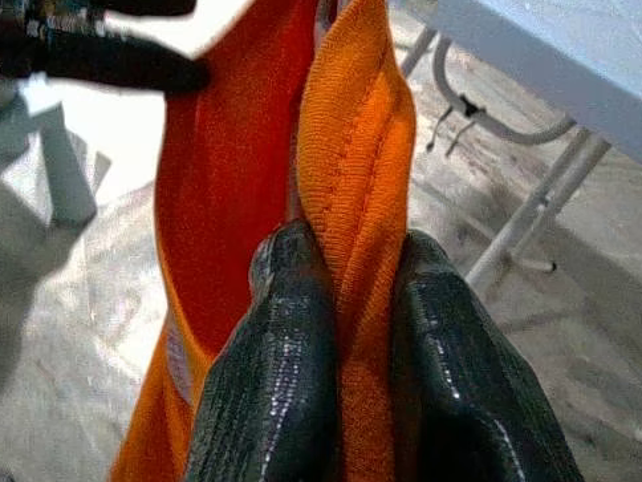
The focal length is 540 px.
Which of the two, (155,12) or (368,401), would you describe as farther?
(155,12)

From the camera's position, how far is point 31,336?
921mm

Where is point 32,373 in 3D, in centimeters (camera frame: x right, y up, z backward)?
(-48.4, -22.2, -88.6)

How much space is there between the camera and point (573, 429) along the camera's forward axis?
1025 millimetres

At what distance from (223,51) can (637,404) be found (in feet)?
3.840

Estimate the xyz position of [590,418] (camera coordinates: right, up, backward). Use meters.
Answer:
(0.525, -0.346, -1.049)

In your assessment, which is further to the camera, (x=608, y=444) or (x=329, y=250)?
(x=608, y=444)

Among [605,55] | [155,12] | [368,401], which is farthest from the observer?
[605,55]

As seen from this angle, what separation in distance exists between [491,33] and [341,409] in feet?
1.475

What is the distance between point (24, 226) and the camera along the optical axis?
1044 millimetres

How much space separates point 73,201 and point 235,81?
909 mm

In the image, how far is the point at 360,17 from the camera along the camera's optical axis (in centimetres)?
9.1

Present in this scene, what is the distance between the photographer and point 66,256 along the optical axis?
1.024 m

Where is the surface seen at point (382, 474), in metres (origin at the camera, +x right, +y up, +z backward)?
(0.008, -0.030, -0.068)

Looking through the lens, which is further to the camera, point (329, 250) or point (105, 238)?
point (105, 238)

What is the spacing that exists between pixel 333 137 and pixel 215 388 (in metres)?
0.043

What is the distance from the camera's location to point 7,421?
83.7 centimetres

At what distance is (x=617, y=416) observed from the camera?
1069mm

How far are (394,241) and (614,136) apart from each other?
0.417 metres

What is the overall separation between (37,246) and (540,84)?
3.088 ft

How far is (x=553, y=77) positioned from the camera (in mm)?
433

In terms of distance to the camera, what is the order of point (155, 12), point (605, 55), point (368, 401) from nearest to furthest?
point (368, 401)
point (155, 12)
point (605, 55)

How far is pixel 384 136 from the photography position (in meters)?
0.087
